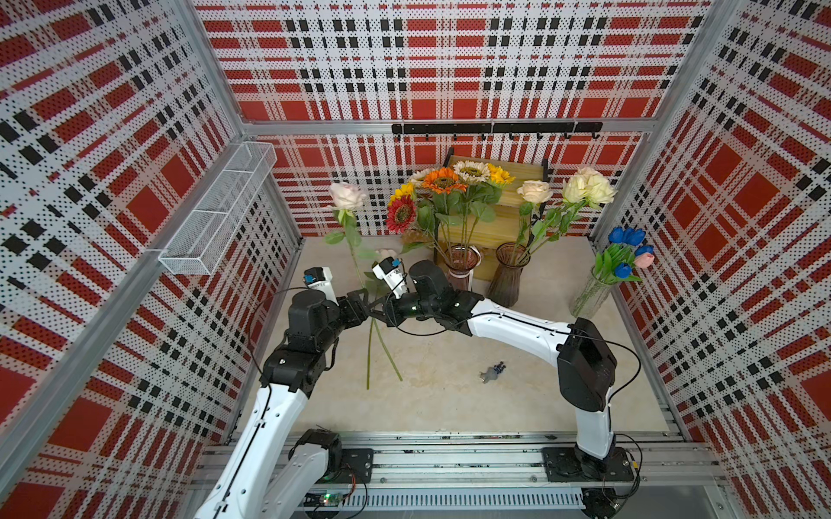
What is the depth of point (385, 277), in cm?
70.7
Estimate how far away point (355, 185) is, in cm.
111.3
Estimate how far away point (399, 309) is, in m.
0.699
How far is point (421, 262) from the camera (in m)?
0.663
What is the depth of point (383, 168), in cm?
105.7
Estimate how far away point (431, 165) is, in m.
1.058
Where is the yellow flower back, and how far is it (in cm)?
(407, 188), 75.4 cm
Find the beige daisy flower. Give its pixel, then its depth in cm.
(475, 174), 74.9 cm
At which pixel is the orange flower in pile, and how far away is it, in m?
(442, 182), 0.752 m
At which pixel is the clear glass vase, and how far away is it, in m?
(597, 293), 0.897 m
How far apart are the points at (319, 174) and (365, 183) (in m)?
0.155
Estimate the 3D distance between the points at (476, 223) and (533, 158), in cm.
35.9
